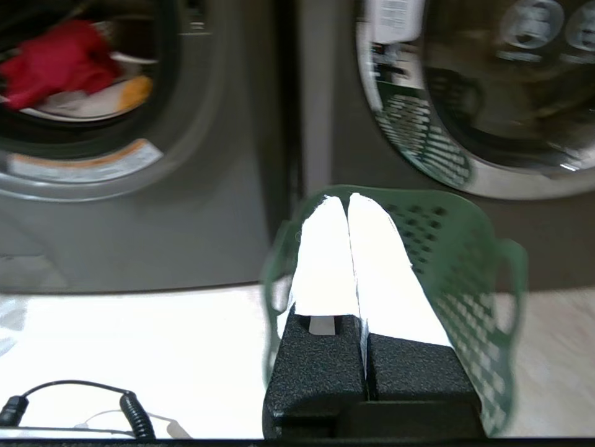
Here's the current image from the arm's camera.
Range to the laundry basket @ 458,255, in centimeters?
Depth: 66.2 cm.
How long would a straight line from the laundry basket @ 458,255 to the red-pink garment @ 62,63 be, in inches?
About 28.3 in, straight-line.
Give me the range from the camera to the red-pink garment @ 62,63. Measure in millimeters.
Around 642 mm.
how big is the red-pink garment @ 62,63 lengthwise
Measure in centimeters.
Probably 18.2 cm.
